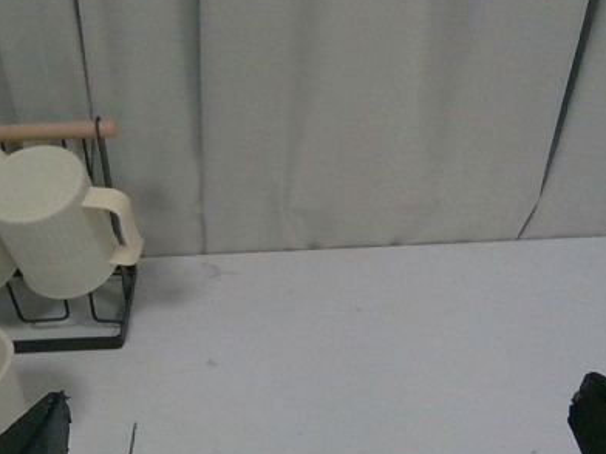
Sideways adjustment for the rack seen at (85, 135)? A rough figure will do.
138 millimetres left
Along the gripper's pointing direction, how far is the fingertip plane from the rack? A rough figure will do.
approximately 400 millimetres
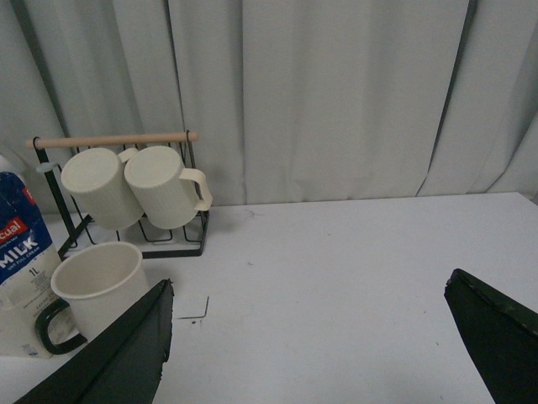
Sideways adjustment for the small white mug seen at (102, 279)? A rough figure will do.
221 millimetres left
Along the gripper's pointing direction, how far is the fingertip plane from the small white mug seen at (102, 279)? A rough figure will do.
approximately 242 millimetres
